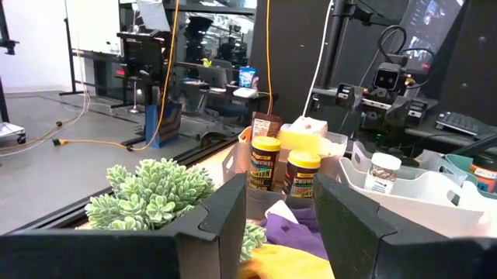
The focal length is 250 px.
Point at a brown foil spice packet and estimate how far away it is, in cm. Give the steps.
Location: (266, 123)
Edges: (251, 125), (281, 125)
Size in the image = 281 - 251 = 30 px
True size ~ 7.2 cm
Distance from the camera = focal length * true size / size in the image = 250 * 7.2 / 30 = 60.0 cm
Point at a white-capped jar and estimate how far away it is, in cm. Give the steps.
Location: (385, 166)
Edges: (369, 169), (396, 177)
Size in the image = sqrt((396 - 369)**2 + (177 - 169)**2) = 28 px
True size ~ 4.6 cm
Distance from the camera = focal length * true size / size in the image = 250 * 4.6 / 28 = 41.1 cm
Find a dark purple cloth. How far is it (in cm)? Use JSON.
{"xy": [290, 235], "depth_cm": 32.2}
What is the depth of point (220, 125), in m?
3.506
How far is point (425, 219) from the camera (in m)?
0.366
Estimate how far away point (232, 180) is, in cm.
9.7
